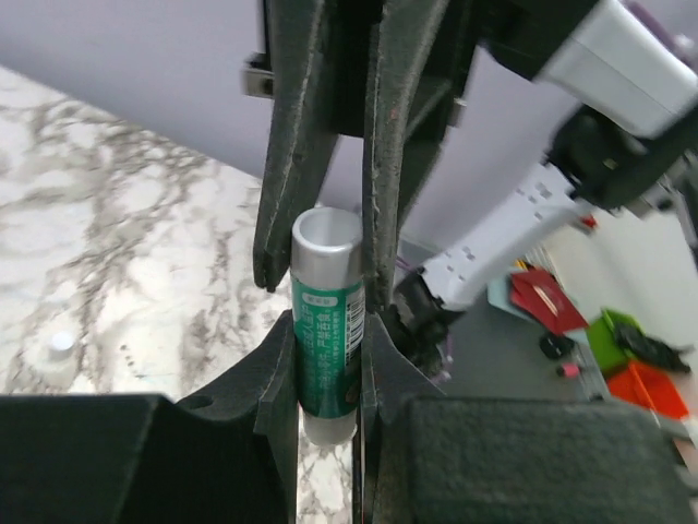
distance camera to the point at (569, 118) = 42 centimeters
Euclidean the point at (569, 118)–the point at (579, 62) = 18 centimeters
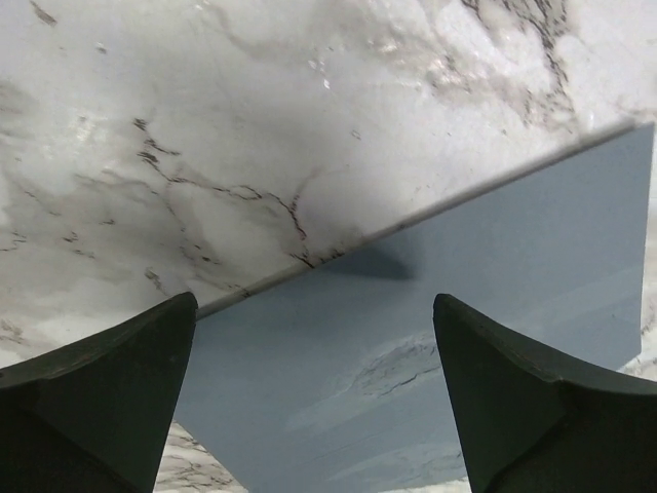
distance camera to the point at (255, 143) = 13 centimeters
Euclidean the point at (352, 22)–the point at (257, 328) = 11 centimeters
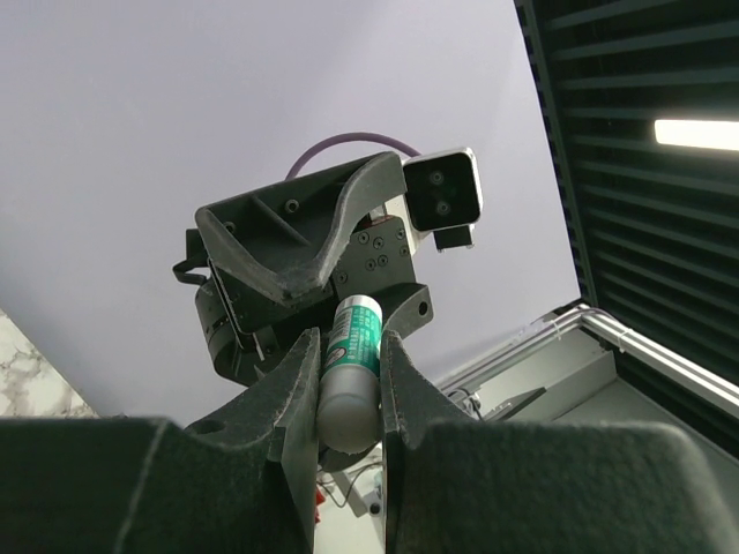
distance camera to the point at (155, 426) = 3 centimeters
Euclidean the point at (249, 218)–the point at (619, 99) = 254 centimeters
